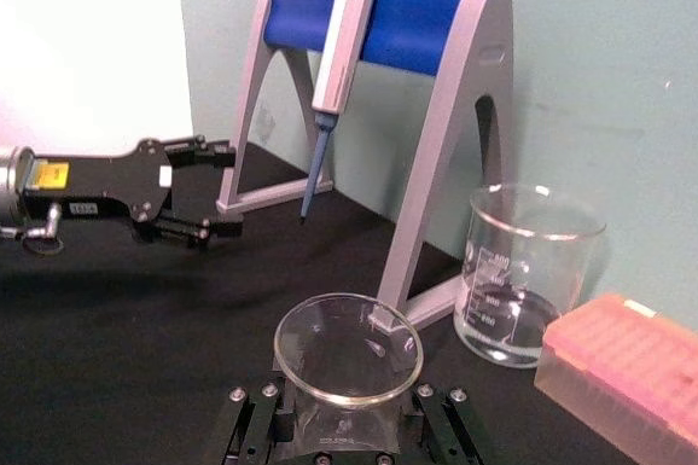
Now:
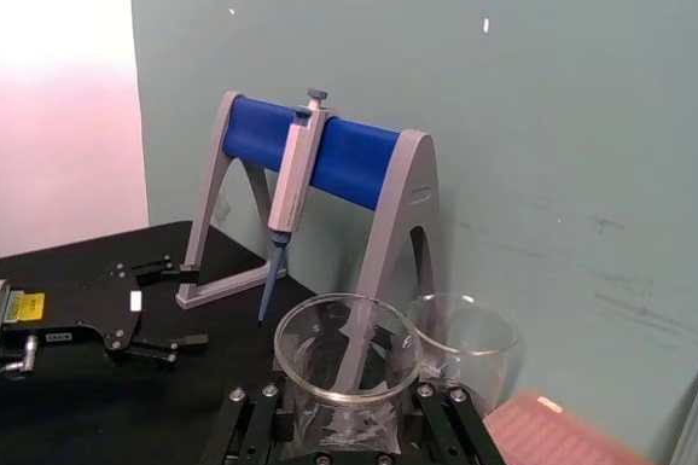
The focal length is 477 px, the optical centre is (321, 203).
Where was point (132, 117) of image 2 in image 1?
[175, 38]
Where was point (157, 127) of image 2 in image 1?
[200, 46]
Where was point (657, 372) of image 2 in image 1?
out of view
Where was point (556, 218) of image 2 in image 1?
[663, 81]
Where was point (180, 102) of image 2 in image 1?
[222, 13]
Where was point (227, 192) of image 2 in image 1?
[271, 103]
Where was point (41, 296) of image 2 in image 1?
[65, 166]
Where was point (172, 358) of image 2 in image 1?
[203, 234]
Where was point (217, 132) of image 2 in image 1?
[258, 19]
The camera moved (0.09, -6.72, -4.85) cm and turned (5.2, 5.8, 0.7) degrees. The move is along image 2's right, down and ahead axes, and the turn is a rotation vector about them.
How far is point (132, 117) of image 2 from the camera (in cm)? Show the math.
Same point in image 1: (175, 38)
Lens distortion: small
With the camera's turn undone = (175, 38) rotated by (-5.2, -5.8, -0.7) degrees = (123, 82)
Shift in y = 82 - 117 = -35 px
Pixels from centre = 82 - 203 = -121 px
Depth = (focal length * move down - pixels from centre * move ahead) / shift = (477 * (-6.72) - (-121) * (-4.85)) / (-35) = (-3205.44 - 586.85) / (-35) = -3792.29 / (-35) = 108.4 cm
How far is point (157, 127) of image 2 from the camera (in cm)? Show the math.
Same point in image 1: (200, 46)
Lens distortion: small
With the camera's turn undone = (200, 46) rotated by (-5.2, -5.8, -0.7) degrees = (149, 90)
Shift in y = 90 - 127 = -37 px
Pixels from centre = 90 - 203 = -113 px
Depth = (focal length * move down - pixels from centre * move ahead) / shift = (477 * (-6.72) - (-113) * (-4.85)) / (-37) = (-3205.44 - 548.05) / (-37) = -3753.49 / (-37) = 101.4 cm
